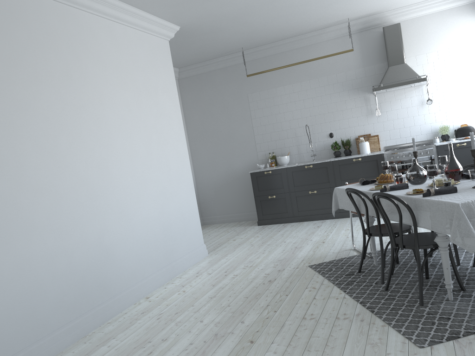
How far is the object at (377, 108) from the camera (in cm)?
717.1
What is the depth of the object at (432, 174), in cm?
336.7
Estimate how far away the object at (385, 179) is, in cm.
433.6
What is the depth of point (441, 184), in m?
3.570
